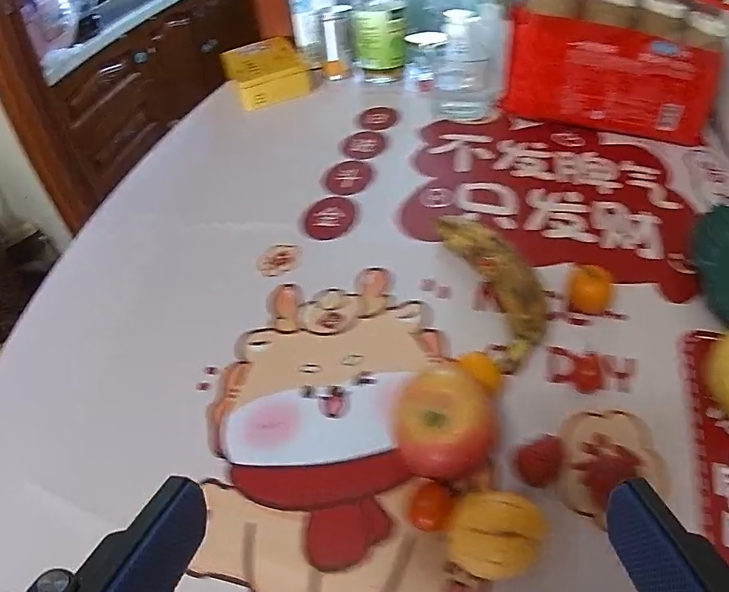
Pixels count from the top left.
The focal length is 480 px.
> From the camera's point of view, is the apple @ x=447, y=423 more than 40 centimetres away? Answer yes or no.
no
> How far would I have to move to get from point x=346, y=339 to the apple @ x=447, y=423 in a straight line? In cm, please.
around 12.8 centimetres
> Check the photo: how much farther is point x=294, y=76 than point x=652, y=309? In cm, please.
around 27.0 centimetres
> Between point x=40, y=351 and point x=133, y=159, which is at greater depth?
point x=133, y=159
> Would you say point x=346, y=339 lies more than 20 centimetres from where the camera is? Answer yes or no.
yes
